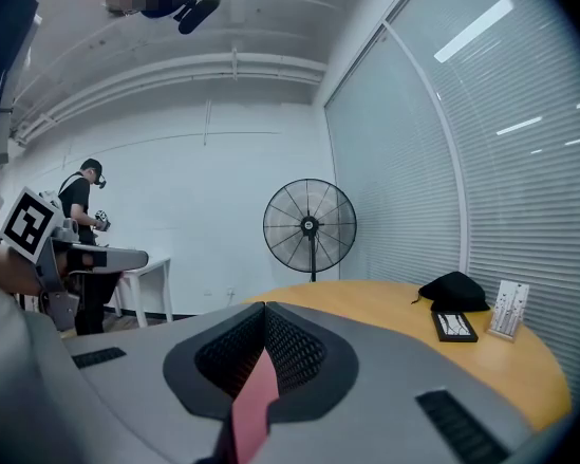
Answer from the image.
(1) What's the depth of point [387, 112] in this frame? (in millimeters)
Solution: 812 millimeters.
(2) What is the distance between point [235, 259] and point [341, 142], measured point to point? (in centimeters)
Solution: 152.8 centimeters.
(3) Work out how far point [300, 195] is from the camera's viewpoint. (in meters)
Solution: 1.294 meters.
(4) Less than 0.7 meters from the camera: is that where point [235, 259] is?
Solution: Nope.
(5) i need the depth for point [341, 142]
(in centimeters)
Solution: 133.2 centimeters.
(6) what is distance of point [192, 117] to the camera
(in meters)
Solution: 1.379 meters.
